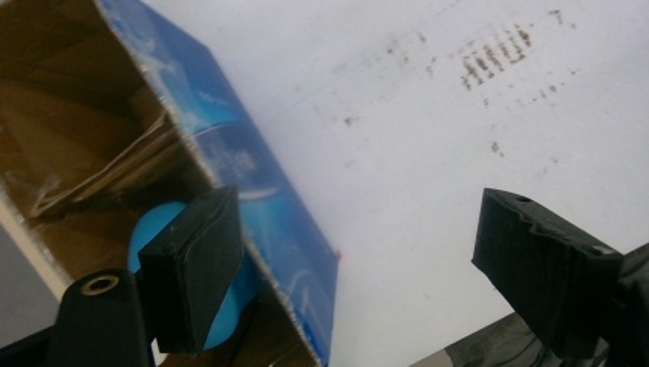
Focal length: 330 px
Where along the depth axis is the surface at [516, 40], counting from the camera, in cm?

30.7

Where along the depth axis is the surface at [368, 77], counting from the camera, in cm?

31.5

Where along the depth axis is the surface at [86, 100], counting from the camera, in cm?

26.7

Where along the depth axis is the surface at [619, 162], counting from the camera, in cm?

31.8

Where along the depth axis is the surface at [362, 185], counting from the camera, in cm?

32.9

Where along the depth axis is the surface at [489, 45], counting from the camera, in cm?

30.8

